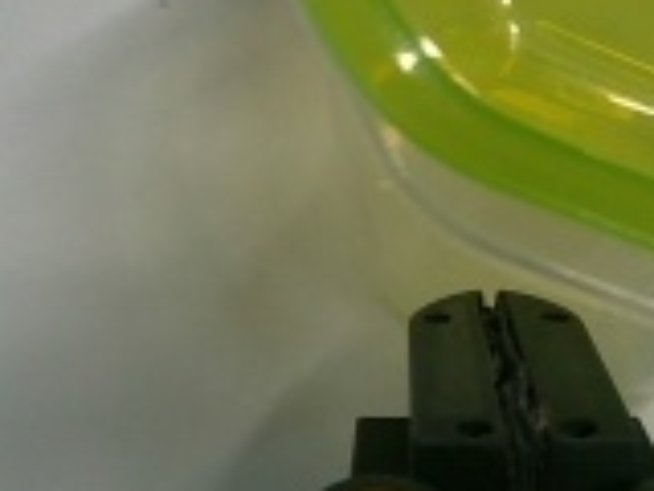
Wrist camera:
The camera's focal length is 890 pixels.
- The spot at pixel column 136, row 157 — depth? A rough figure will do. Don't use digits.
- Six inches.
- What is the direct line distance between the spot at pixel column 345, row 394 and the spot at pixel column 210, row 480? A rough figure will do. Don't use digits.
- One inch.
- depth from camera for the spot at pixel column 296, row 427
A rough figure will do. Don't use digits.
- Five inches.
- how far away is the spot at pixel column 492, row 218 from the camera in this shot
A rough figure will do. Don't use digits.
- Five inches.
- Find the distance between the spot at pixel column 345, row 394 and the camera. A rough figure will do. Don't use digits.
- Five inches.
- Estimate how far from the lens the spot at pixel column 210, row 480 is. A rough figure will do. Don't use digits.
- Five inches.
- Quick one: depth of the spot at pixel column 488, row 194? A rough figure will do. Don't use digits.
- Five inches.
